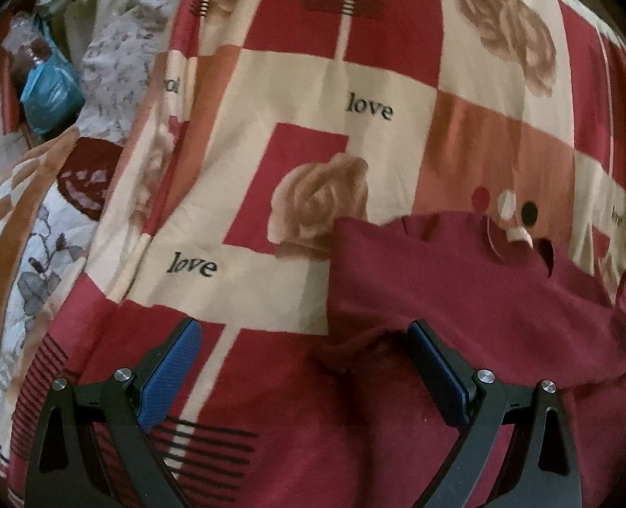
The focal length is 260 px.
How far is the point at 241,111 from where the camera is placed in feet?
0.881

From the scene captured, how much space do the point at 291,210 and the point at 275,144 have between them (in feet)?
0.270

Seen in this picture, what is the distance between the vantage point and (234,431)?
0.122m

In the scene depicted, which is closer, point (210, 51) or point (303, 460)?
point (303, 460)

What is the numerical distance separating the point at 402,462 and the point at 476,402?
0.076m

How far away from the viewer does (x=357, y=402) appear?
13.5cm

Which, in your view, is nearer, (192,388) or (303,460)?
(303,460)

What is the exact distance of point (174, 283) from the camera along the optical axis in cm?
20.0

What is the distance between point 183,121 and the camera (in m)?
0.269

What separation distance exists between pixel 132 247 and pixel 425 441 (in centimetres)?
29.8

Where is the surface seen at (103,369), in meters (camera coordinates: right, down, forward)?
(-0.159, 0.090, 0.135)

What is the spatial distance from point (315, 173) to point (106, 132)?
40.9 cm

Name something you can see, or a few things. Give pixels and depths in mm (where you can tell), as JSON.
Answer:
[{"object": "blue plastic bag", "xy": [49, 92]}, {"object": "white tag", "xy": [517, 233], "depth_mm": 245}, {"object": "small maroon shirt", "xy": [454, 290]}]

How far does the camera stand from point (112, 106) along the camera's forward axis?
343 mm

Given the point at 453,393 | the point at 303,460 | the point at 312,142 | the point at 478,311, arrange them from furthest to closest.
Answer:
the point at 312,142
the point at 478,311
the point at 303,460
the point at 453,393

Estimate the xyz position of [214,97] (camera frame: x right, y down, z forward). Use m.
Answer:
(-0.121, -0.196, 0.264)

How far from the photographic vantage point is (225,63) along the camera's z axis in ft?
0.834

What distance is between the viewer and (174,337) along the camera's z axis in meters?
0.090
